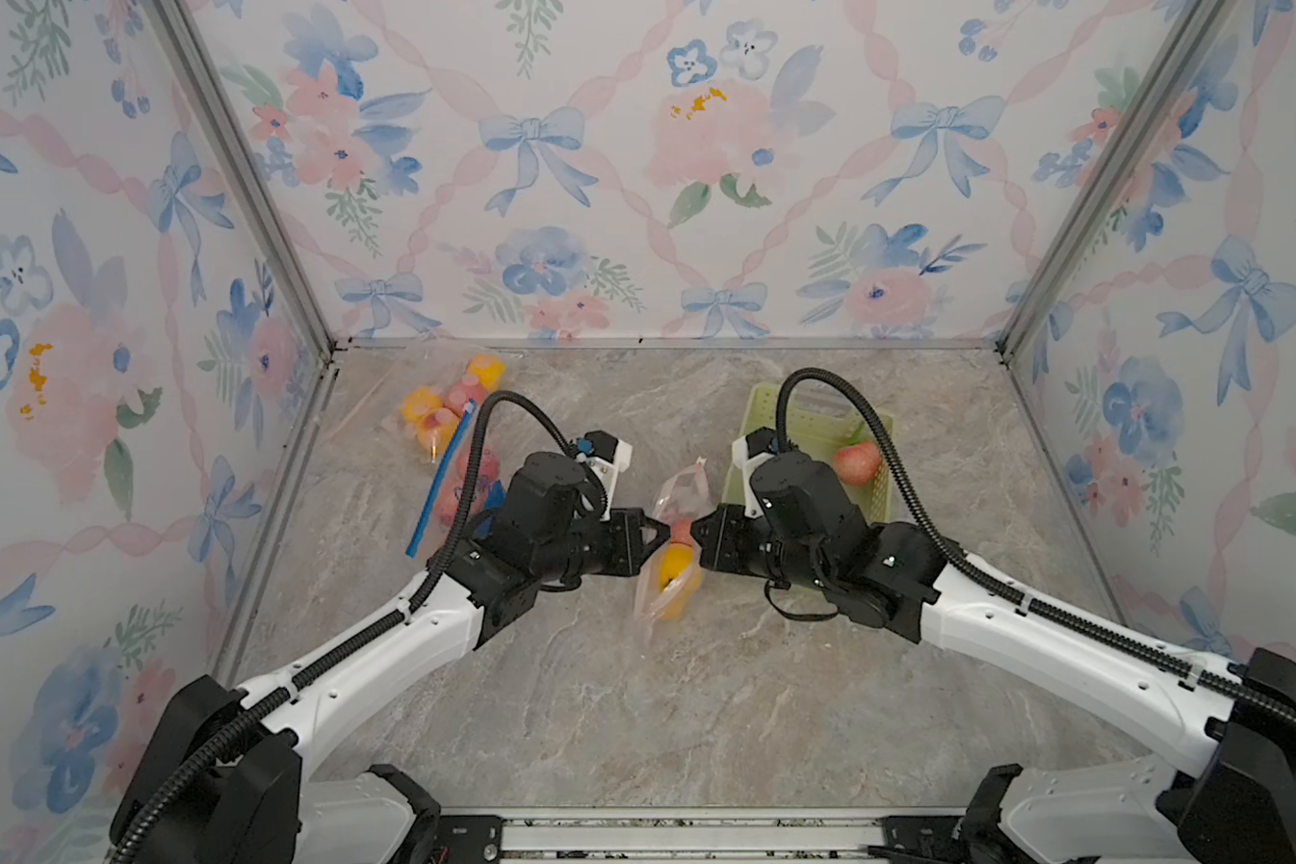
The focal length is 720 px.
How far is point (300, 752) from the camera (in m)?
0.429
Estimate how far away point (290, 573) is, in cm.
97.1
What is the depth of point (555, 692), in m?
0.864
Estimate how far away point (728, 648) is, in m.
0.899
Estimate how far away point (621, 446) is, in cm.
75.3
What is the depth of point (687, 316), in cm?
121.9
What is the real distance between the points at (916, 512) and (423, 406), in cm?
74.1
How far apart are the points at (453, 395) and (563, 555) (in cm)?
47.6
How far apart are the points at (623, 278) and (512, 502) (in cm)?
62.1
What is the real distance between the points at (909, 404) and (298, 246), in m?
0.990
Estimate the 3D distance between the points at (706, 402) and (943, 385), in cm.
39.1
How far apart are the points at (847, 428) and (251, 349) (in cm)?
88.6
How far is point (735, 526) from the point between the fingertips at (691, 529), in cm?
10.3
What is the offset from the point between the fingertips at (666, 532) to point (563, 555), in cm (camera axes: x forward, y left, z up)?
-12.2, 10.4, -0.3
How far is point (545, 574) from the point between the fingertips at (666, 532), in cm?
17.9
